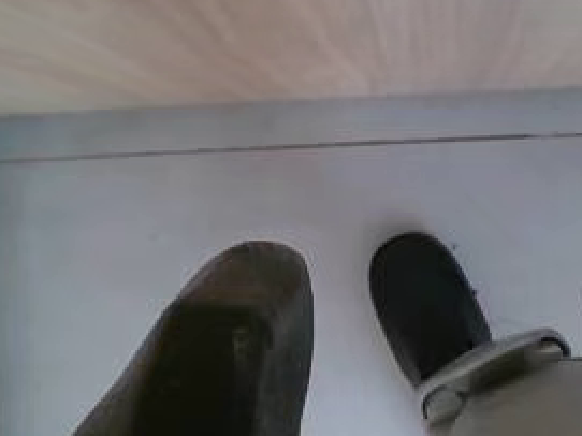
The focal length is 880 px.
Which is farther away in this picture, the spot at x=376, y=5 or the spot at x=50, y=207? spot at x=50, y=207
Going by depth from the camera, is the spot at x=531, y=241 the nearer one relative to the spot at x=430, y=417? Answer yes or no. no
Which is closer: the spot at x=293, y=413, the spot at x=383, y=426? spot at x=293, y=413
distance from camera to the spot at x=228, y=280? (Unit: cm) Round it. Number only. 9
